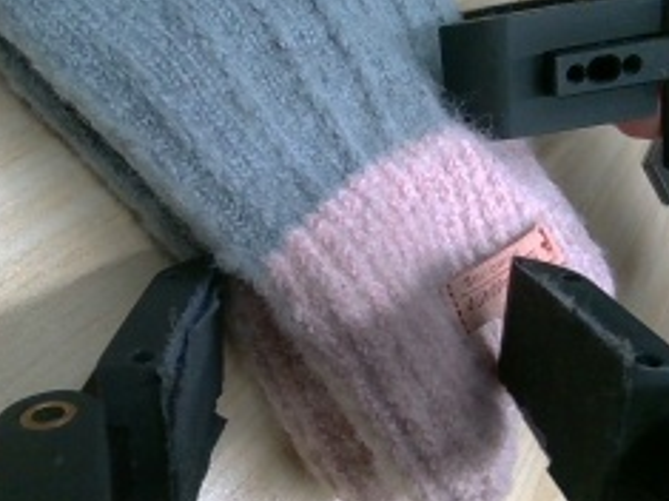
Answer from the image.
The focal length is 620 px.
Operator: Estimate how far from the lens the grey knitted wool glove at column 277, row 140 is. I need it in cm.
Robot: Roughly 10.0 cm from the viewpoint.
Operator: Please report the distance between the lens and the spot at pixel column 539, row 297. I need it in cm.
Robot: Somewhere near 8.5 cm.
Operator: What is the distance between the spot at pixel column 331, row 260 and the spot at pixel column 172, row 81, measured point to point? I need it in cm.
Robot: ~3.7 cm
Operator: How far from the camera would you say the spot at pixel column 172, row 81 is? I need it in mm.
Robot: The camera is 94 mm from the spot at pixel column 172, row 81.
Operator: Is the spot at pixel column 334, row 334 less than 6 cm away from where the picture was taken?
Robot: No.
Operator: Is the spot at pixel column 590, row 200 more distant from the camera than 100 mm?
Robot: Yes.
